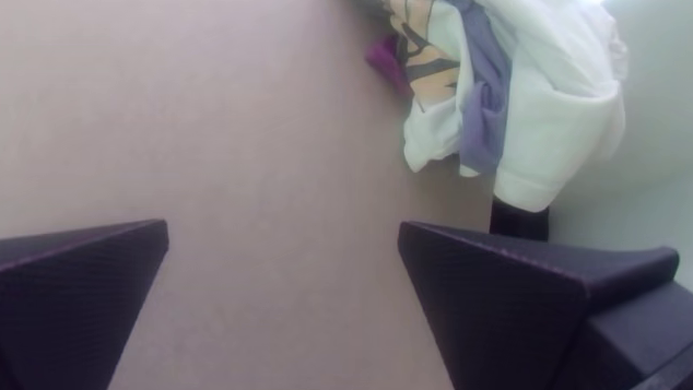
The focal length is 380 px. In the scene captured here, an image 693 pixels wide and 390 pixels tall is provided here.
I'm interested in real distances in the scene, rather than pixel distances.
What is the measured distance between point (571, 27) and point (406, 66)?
0.498 feet

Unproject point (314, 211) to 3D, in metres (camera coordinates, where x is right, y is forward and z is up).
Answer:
(-0.023, 0.272, -0.012)

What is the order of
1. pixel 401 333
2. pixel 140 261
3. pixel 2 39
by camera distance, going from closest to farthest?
pixel 140 261 < pixel 2 39 < pixel 401 333

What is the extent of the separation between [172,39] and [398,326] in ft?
0.928

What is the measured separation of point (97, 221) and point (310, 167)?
0.507ft

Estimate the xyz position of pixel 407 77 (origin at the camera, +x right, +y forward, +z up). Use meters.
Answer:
(0.054, 0.310, 0.099)

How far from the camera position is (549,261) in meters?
0.059

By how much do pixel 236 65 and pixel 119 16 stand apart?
100 millimetres

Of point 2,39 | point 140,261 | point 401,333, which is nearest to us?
point 140,261

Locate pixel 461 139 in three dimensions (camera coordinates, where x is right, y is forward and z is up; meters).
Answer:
(0.092, 0.287, 0.041)

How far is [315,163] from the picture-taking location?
0.918 ft

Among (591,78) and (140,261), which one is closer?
(140,261)

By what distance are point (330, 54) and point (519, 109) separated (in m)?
0.165

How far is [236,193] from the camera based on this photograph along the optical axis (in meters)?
0.245

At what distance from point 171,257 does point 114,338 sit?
15.7 centimetres

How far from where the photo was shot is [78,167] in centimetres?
19.2

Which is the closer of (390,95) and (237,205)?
(237,205)

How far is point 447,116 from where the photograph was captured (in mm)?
295

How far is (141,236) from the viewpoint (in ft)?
0.271

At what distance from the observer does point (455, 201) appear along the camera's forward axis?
13.64 inches

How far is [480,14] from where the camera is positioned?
0.271 metres

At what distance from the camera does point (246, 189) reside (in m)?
0.249

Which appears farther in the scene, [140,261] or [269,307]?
[269,307]
